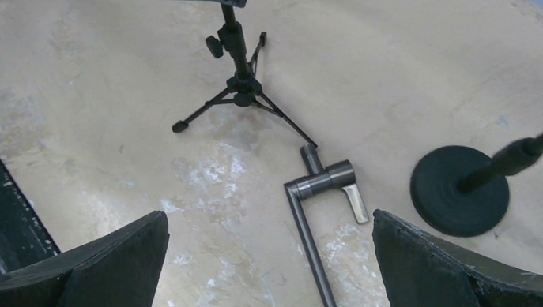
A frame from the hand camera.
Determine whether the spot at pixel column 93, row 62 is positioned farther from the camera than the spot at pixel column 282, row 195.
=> yes
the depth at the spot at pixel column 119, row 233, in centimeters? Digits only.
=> 11.1
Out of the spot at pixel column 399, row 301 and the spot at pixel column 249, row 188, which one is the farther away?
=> spot at pixel column 249, row 188
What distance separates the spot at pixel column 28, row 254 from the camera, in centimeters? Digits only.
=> 43.7
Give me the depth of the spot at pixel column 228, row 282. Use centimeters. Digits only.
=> 40.3
